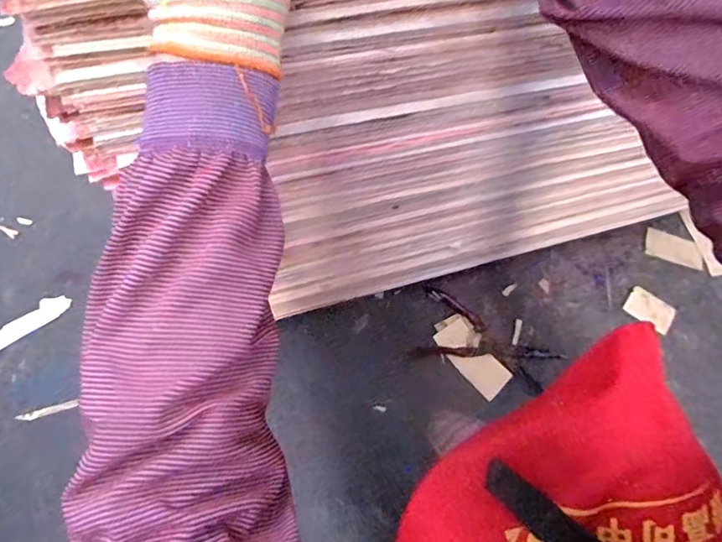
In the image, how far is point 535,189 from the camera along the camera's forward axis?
72.2 centimetres

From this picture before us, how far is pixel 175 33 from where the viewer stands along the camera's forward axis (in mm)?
233

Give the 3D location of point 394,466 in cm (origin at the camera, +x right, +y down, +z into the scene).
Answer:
(5.2, 30.6, 82.5)

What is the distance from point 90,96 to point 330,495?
0.645m

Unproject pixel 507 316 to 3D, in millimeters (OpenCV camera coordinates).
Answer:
(261, 81, 941)

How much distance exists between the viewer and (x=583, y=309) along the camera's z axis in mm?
957

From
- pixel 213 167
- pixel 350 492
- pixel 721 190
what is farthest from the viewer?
pixel 350 492

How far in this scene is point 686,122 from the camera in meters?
0.287

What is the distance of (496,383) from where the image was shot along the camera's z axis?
0.876 metres

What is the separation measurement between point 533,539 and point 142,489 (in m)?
0.369

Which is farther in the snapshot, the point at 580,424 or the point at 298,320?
the point at 298,320

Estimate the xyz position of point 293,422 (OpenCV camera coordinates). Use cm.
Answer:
(-10.7, 24.1, 84.1)

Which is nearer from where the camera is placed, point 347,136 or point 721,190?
point 721,190

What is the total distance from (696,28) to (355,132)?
0.298m

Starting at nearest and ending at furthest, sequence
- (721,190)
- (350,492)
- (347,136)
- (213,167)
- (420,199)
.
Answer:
(213,167) → (721,190) → (347,136) → (420,199) → (350,492)

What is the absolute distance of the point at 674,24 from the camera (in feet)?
0.890

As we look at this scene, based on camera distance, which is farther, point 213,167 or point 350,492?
point 350,492

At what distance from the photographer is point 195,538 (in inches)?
8.36

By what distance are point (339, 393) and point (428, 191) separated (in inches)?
15.30

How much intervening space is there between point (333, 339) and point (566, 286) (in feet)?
1.440

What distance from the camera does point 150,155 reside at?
233 mm

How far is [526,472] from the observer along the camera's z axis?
1.592ft

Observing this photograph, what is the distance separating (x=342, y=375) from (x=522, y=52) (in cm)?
57.6
